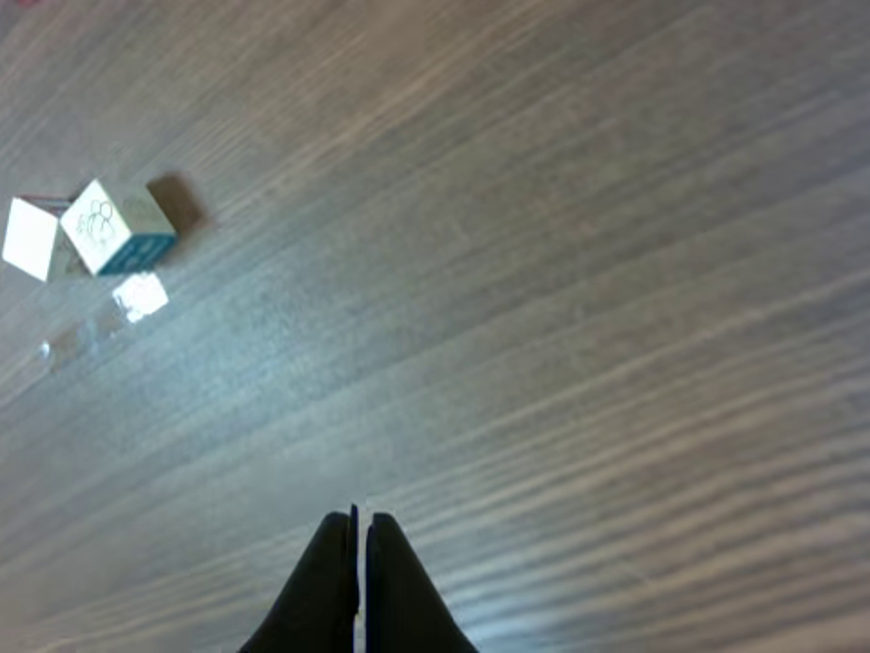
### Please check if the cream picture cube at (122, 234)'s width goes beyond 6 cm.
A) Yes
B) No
B)

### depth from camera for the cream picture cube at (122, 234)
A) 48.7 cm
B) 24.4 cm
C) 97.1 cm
B)

